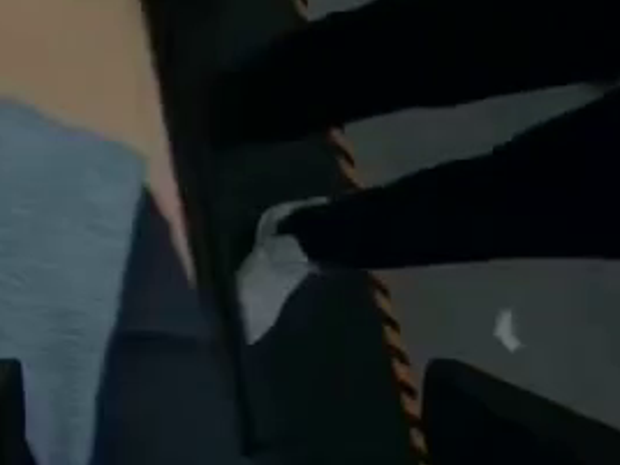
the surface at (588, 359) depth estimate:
1.65 m.
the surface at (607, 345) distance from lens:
1.69 m.
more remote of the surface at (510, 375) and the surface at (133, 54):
The surface at (510, 375).
